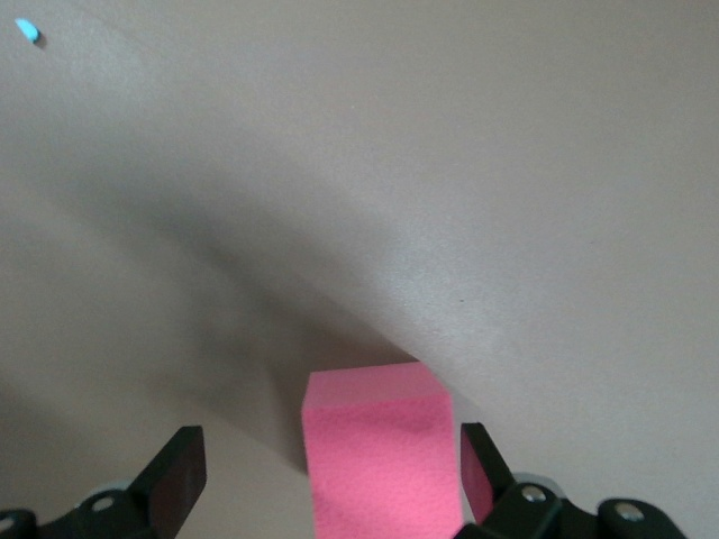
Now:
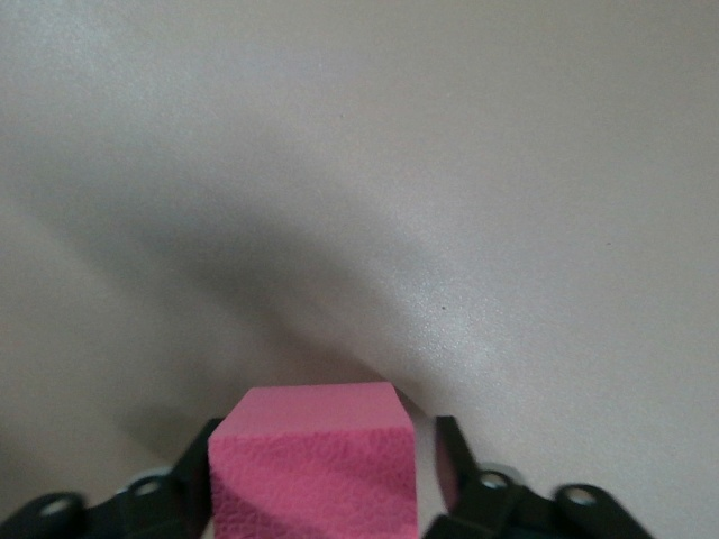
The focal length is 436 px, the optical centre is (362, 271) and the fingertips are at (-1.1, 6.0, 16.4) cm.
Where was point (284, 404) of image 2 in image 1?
[345, 383]
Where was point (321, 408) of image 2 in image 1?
[376, 384]
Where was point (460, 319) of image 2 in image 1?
[475, 309]
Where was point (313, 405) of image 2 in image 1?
[368, 382]
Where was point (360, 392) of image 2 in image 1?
[401, 371]
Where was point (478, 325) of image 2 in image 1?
[489, 313]
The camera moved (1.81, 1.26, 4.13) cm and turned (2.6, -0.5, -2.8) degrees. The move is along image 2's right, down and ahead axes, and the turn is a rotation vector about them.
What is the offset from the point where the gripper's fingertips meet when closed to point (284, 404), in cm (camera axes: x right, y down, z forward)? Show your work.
In image 1: (345, 383)
Lens distortion: small
Without the rotation = (345, 383) rotated by (-2.6, 0.5, 2.8) degrees = (343, 403)
Disparity in x = 343 − 284 = 59 px
Pixels from centre = 343 − 362 = -19 px
Depth = (focal length × move right − pixels from centre × move ahead) ÷ disparity = (436 × 1.81 − (-19) × 4.13) ÷ 59 = (789.16 − (-78.47)) ÷ 59 = 867.63 ÷ 59 = 14.7 cm
Right of the camera = (x − centre x) × depth ÷ focal length = (284 − 362) × 14.7 ÷ 436 = -2.6 cm
Down from the camera = (y − centre y) × depth ÷ focal length = (404 − 271) × 14.7 ÷ 436 = 4.5 cm
From the fingertips = (right, down, depth) − fingertips = (-2.6, 4.5, 14.7) − (-1.1, 6.0, 16.4) = (-1.5, -1.5, -1.7) cm
Would closing now pinch that exact spot? maybe
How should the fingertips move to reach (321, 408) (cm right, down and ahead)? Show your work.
In image 1: (376, 384)
Lens distortion: small
Without the rotation = (376, 384) rotated by (-2.6, 0.5, 2.8) degrees = (374, 406)
Disparity in x = 374 − 321 = 53 px
Pixels from centre = 374 − 362 = 12 px
Depth = (focal length × move right − pixels from centre × move ahead) ÷ disparity = (436 × 1.81 − 12 × 4.13) ÷ 53 = (789.16 − 49.56) ÷ 53 = 739.6 ÷ 53 = 14.0 cm
Right of the camera = (x − centre x) × depth ÷ focal length = (321 − 362) × 14.0 ÷ 436 = -1.3 cm
Down from the camera = (y − centre y) × depth ÷ focal length = (408 − 271) × 14.0 ÷ 436 = 4.4 cm
From the fingertips = (right, down, depth) − fingertips = (-1.3, 4.4, 14.0) − (-1.1, 6.0, 16.4) = (-0.2, -1.6, -2.4) cm
Would closing now pinch that exact spot? no
